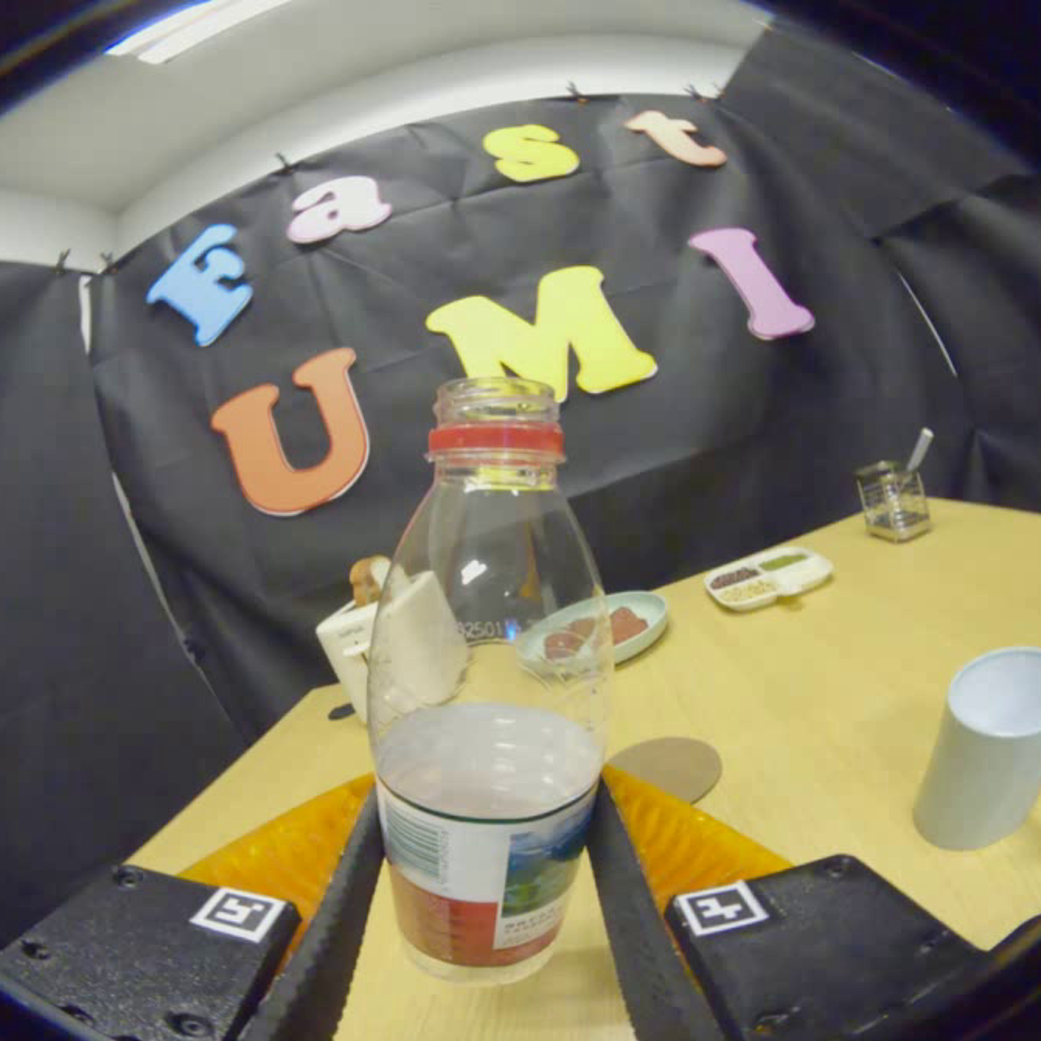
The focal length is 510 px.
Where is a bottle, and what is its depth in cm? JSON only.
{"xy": [490, 639], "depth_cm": 10.1}
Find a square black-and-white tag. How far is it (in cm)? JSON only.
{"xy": [235, 914], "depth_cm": 6.1}
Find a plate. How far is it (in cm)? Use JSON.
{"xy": [634, 600], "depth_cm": 67.3}
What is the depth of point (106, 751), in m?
0.68
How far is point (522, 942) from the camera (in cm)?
10.9
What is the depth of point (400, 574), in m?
0.11
